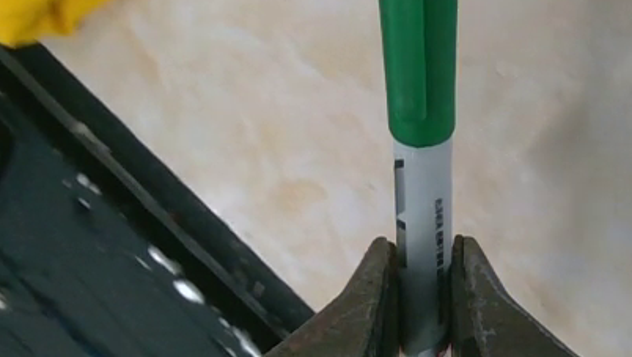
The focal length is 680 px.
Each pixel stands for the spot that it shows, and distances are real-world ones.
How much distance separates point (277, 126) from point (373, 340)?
0.164 metres

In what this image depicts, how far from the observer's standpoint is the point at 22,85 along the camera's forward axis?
1.026ft

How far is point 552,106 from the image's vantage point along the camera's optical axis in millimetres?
195

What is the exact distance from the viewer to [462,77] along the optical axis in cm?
20.8

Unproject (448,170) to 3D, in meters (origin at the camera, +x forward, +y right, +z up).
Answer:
(0.116, 0.023, 0.001)

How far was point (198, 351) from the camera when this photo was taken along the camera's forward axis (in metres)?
0.285

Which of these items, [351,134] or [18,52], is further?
[18,52]

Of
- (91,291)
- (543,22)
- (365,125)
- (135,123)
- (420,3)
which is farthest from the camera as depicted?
(91,291)

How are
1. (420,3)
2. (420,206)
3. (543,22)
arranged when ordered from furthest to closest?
(543,22)
(420,206)
(420,3)

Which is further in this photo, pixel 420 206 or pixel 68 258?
pixel 68 258

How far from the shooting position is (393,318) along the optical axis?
0.105 m

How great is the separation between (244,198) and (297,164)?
0.092 feet

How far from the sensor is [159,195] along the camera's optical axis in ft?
0.936

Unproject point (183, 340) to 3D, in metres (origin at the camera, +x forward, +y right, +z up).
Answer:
(0.288, -0.051, -0.064)

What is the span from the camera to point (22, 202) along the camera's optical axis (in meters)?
0.317

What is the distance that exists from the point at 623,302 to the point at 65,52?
0.231 meters

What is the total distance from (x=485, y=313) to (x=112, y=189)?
224 millimetres

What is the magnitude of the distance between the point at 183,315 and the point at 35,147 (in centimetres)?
9.5

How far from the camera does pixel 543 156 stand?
0.199 meters

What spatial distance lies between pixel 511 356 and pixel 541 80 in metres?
0.132

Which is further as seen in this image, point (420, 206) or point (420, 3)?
point (420, 206)

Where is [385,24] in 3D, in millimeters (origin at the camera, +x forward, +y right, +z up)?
(100, 11, 23)

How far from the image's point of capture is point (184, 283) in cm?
28.2
